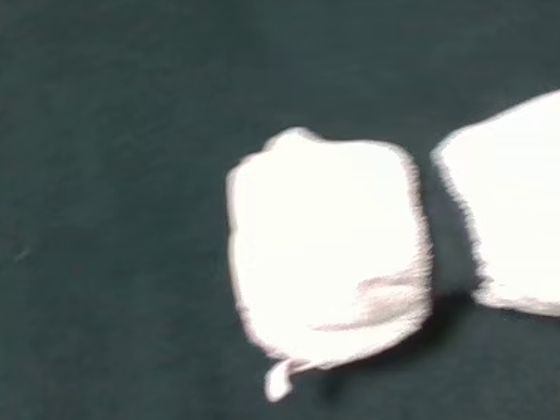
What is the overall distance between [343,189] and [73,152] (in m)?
0.156

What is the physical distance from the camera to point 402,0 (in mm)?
449

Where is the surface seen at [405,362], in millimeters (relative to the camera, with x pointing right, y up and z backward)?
(58, -70, -418)

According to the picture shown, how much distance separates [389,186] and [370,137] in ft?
0.275

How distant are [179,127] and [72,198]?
0.203 feet

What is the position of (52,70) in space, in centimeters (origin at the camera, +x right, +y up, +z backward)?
(-11.4, 7.0, -45.5)

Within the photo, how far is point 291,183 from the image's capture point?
36.4cm

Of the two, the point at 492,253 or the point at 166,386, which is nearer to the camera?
the point at 492,253

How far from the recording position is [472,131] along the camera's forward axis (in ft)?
1.250

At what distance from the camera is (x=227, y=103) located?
446 mm

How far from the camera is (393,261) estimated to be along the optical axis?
13.89 inches

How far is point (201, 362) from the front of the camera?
16.70 inches

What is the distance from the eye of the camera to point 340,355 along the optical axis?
374mm

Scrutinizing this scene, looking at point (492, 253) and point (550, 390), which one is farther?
point (550, 390)

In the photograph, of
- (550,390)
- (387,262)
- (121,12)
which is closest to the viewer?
(387,262)

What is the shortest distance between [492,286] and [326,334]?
0.234ft

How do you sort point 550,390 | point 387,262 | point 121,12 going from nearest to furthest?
1. point 387,262
2. point 550,390
3. point 121,12

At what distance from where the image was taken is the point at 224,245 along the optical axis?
434 mm

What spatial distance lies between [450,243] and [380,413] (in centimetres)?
9.6

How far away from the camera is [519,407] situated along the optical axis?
0.411 metres

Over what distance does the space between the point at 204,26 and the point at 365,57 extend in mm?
83

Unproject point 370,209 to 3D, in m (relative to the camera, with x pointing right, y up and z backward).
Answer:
(0.035, 0.000, -0.354)

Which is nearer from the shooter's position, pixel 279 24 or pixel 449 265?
pixel 449 265
